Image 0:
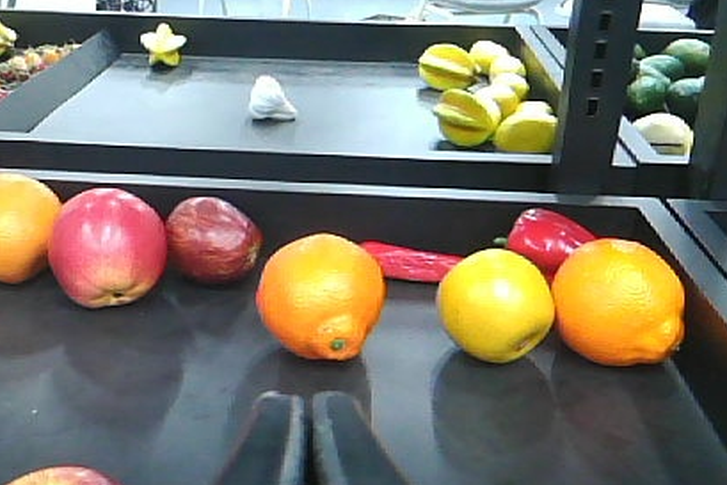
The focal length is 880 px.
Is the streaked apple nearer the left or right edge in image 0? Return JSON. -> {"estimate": "left"}
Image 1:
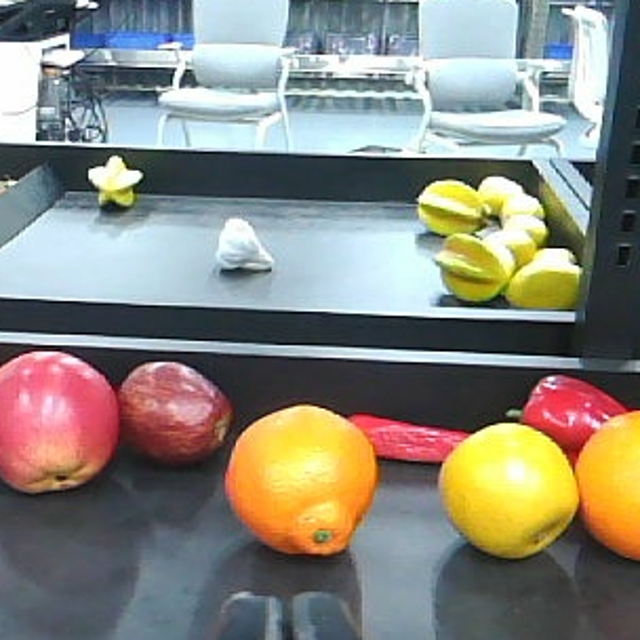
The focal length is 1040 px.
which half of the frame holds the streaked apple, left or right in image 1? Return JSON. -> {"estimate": "left"}
